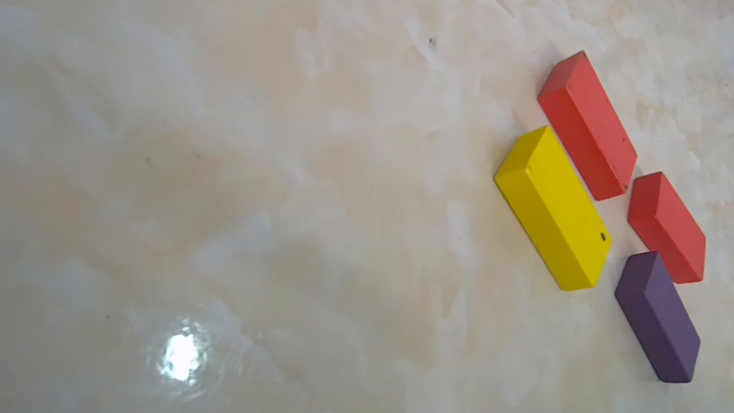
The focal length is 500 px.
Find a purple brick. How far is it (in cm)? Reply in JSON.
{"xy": [647, 295], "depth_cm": 23.7}
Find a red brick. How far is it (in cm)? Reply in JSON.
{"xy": [573, 99], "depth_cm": 21.9}
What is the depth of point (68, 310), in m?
0.104
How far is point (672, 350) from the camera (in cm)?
24.7
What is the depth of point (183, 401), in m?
0.116
